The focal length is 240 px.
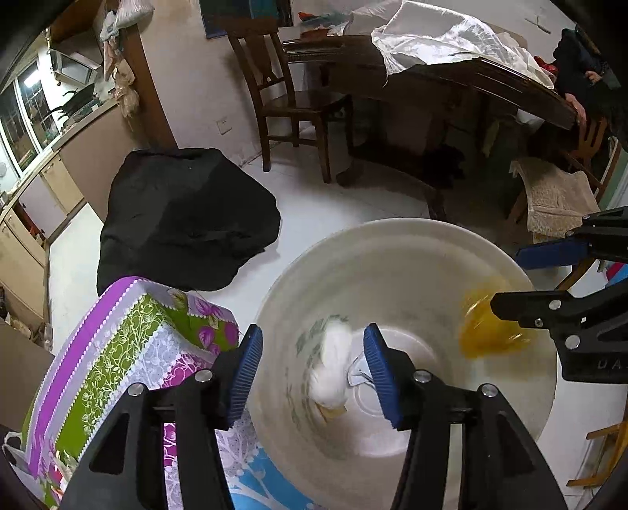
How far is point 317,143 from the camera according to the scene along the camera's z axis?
3.423ft

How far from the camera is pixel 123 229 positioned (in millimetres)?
777

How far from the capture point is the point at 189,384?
69 mm

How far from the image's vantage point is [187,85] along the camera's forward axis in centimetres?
83.2

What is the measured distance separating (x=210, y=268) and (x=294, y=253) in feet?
1.12

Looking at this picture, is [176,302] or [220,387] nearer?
[220,387]

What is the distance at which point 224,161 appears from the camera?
38.11 inches

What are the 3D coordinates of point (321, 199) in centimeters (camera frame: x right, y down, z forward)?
(4.0, -32.9, 113.8)

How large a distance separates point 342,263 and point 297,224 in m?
0.86

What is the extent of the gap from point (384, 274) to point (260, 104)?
1182 millimetres

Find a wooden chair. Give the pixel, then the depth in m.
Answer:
(290, 98), 1.080 m

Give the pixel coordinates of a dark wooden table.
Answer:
[451,75]

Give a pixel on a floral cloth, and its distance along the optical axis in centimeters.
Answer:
(117, 353), 20.9 centimeters

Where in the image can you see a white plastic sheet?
[451,39]

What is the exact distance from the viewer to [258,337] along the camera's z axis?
11.3cm

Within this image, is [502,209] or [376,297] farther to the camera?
[502,209]

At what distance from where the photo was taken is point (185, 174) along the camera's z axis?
88.6 cm

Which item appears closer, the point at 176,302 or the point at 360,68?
the point at 176,302

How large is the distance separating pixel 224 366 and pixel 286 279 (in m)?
0.10

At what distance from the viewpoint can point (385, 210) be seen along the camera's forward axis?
1.05 meters

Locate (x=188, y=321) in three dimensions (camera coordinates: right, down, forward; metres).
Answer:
(-0.193, 0.083, 0.330)
